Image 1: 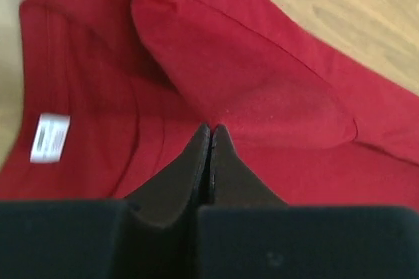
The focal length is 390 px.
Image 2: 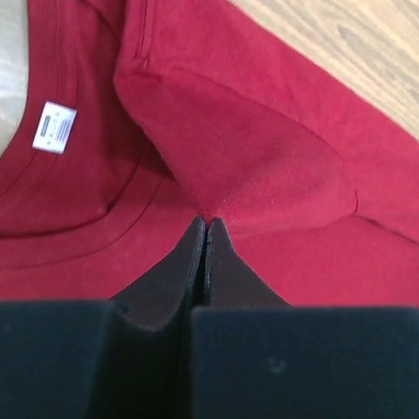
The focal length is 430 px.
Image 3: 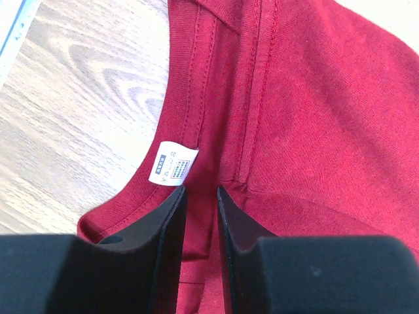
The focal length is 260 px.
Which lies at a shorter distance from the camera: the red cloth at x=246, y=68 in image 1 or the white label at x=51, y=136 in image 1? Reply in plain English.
The white label is the nearer one.
